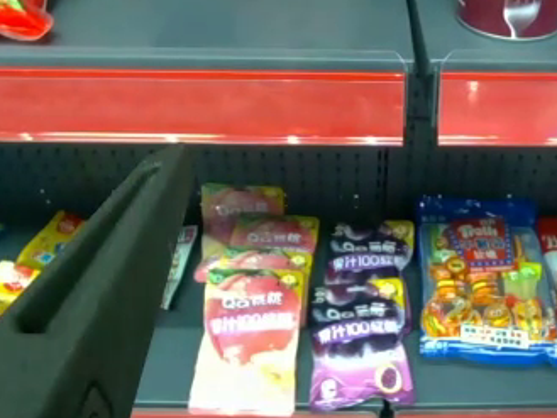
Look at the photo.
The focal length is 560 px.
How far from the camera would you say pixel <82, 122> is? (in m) 0.335 m
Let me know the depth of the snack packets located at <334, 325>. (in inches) 25.5 in
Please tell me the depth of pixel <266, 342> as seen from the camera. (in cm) 63.0 cm
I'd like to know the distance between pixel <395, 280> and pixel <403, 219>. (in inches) 5.2 in
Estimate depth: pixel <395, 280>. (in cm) 67.6 cm
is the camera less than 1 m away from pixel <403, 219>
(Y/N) Y
